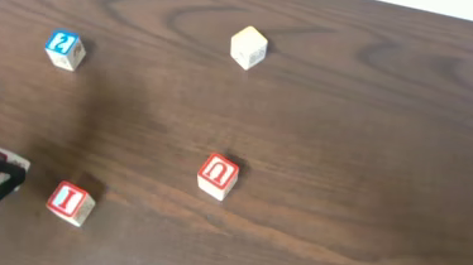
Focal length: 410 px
Camera distance of the white block seen at 248,42, in centimetres?
=> Roughly 46.0 centimeters.
Would the white block seen at 248,42 make it through a 5 centimeters-wide passage?
=> Yes.
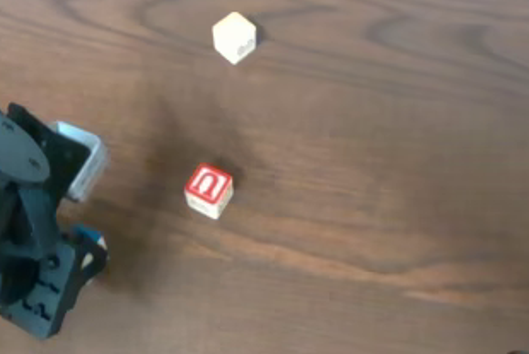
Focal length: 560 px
Camera distance of the block seen at 210,187, in centimetres?
=> Roughly 45.7 centimeters.
Would the block seen at 210,187 make it through a 1.7 centimeters-wide passage?
=> No.
